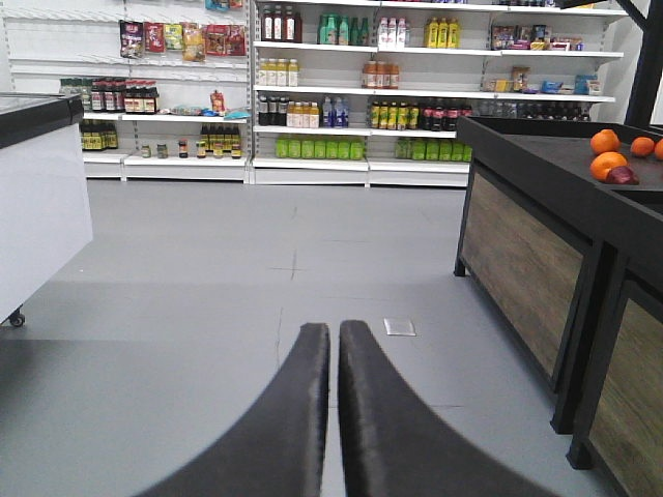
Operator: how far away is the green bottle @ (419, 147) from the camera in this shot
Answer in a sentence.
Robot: The distance from the camera to the green bottle @ (419, 147) comes out to 410.0 centimetres.
